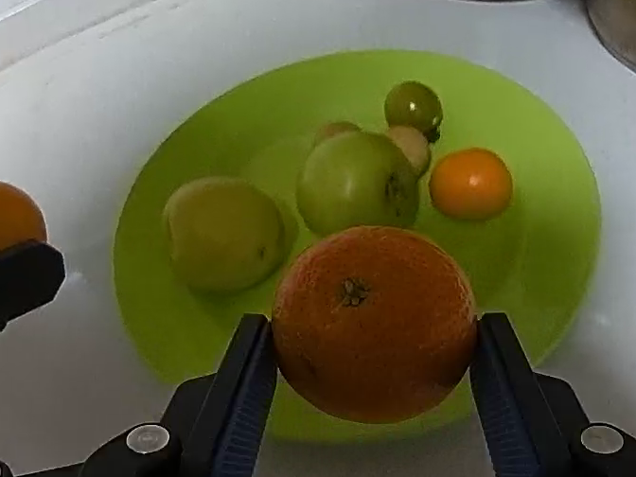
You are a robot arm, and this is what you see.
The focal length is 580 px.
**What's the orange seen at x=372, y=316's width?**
about 4 centimetres

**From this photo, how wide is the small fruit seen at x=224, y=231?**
about 5 centimetres

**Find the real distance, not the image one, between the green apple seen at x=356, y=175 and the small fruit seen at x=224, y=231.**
about 6 centimetres

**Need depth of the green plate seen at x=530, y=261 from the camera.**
about 23 centimetres

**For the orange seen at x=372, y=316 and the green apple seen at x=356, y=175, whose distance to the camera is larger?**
the green apple

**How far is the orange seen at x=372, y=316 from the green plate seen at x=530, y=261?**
about 14 centimetres

